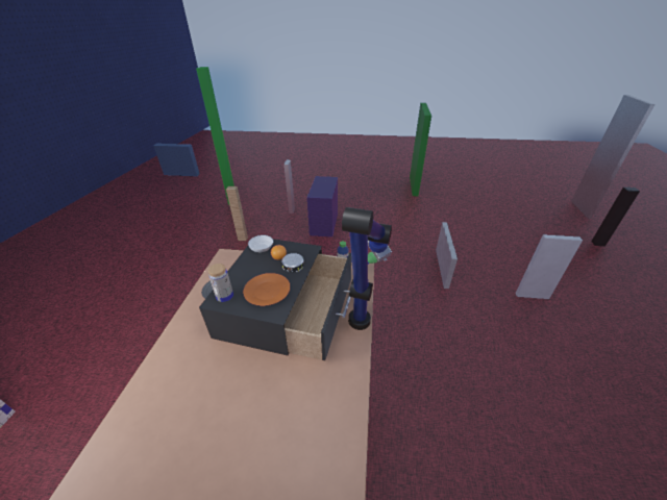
* **camera depth of the surface at (318,329):** 1.23 metres
* **camera depth of the can seen at (293,263):** 1.24 metres
* **camera depth of the plate seen at (266,289):** 1.17 metres
